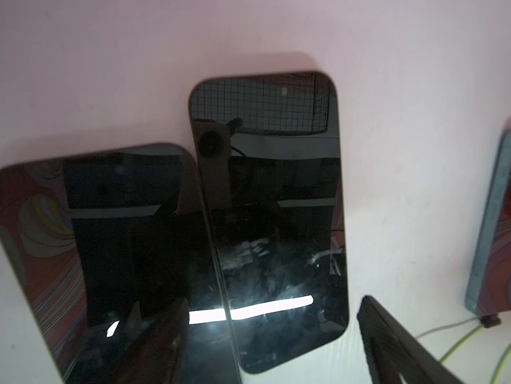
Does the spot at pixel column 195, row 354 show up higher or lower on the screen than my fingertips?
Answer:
lower
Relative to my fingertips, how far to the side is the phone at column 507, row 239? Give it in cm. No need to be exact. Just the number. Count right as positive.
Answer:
19
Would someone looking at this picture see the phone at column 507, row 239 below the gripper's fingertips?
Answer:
no
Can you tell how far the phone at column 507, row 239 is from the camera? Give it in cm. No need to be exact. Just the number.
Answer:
18
